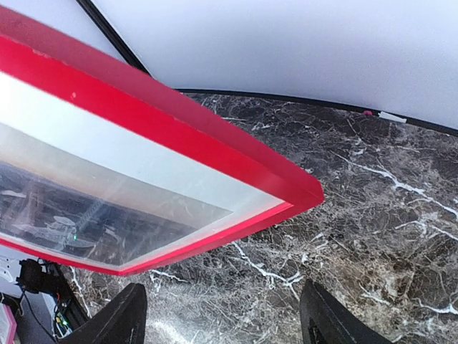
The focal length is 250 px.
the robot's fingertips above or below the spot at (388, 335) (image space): Above.
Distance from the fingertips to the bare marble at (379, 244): 34 cm.
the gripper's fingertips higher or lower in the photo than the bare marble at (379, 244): Lower.
